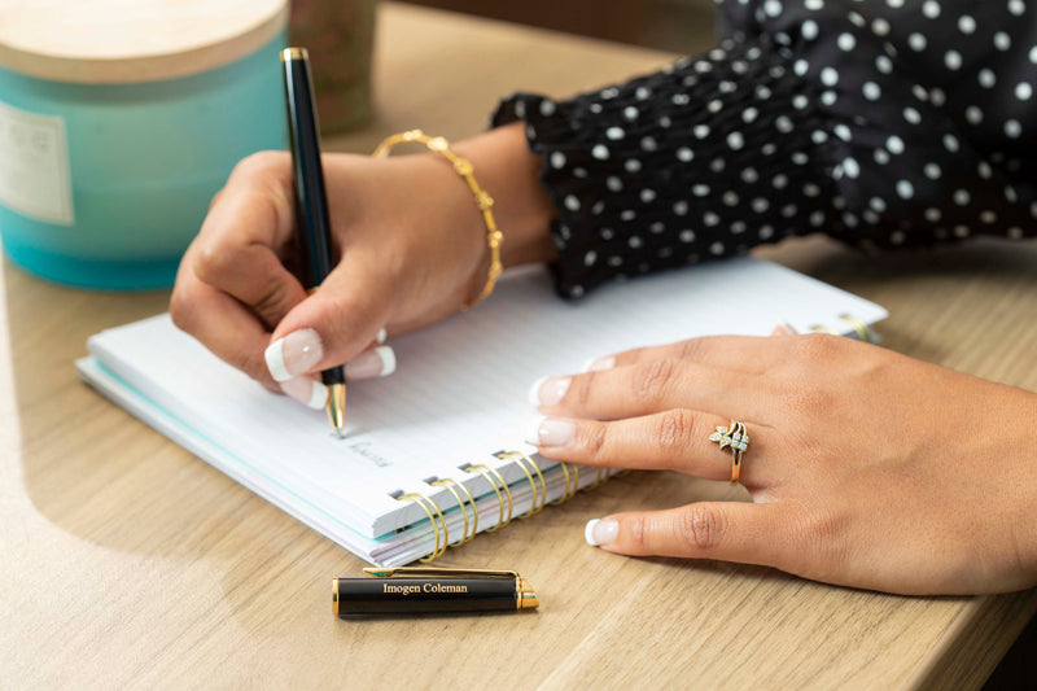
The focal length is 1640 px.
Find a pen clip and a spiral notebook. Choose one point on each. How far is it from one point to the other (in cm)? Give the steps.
Pen clip: pixel (440, 572), depth ≈ 42.1 cm
Spiral notebook: pixel (440, 401), depth ≈ 47.8 cm
Difference across the image ≈ 4.2 cm
Depth difference = 47.8 − 42.1 = 5.7 cm
Total distance = √(difference across the image² + depth difference²) = √(4.2² + 5.7²) = 7.1 cm
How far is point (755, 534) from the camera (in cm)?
42.6
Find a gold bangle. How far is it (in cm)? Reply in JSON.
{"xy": [472, 186], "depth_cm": 52.2}
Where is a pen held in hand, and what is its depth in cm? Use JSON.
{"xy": [310, 201], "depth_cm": 47.2}
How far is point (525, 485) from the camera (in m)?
0.45
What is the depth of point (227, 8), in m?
0.53
